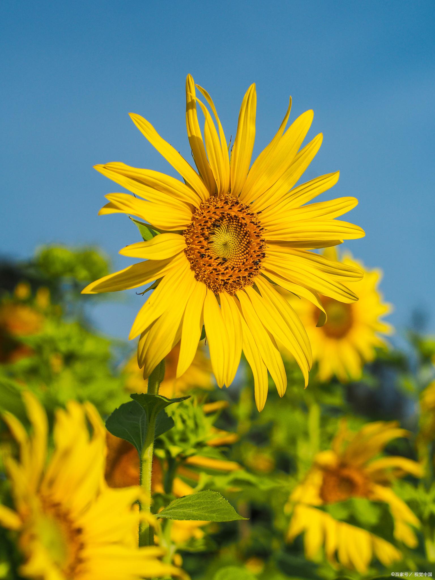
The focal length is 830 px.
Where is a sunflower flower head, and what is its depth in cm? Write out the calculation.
Position in the image: (229, 244)
Opposite edges: (250, 86), (259, 409)
Size in the image = √((259 - 250)² + (409 - 86)²) = 323 px
Actual size ≈ 17.5 cm
Distance = focal length · actual size / size in the image = 830 · 17.5 / 323 = 45.0 cm
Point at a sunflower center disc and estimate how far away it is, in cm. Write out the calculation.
Position in the image: (225, 245)
Opposite edges: (219, 196), (230, 293)
Size in the image = √((230 - 219)² + (293 - 196)²) = 98 px
Actual size ≈ 5.5 cm
Distance = focal length · actual size / size in the image = 830 · 5.5 / 98 = 46.6 cm
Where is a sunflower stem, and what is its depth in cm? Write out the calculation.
Position in the image: (148, 457)
Opposite edges: (142, 545), (160, 362)
Size in the image = √((160 - 142)² + (545 - 362)²) = 184 px
Actual size ≈ 8.8 cm
Distance = focal length · actual size / size in the image = 830 · 8.8 / 184 = 39.7 cm
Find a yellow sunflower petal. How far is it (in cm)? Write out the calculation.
Position in the image: (197, 136)
Opposite edges: (188, 74), (210, 192)
Size in the image = √((210 - 188)² + (192 - 74)²) = 120 px
Actual size ≈ 6.2 cm
Distance = focal length · actual size / size in the image = 830 · 6.2 / 120 = 42.9 cm
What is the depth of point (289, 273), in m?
0.457
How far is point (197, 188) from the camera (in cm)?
44.2
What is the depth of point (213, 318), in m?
0.438
